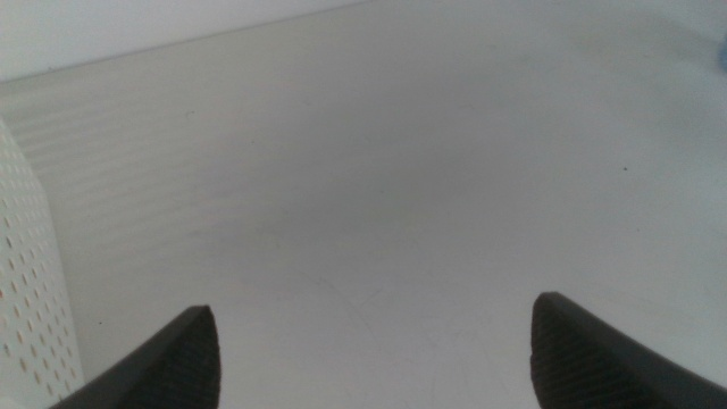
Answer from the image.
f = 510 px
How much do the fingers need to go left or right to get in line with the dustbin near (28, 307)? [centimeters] Roughly 18.7 centimeters to the left.
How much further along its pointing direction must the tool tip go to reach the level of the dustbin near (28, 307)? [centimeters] Still 14.4 centimeters.
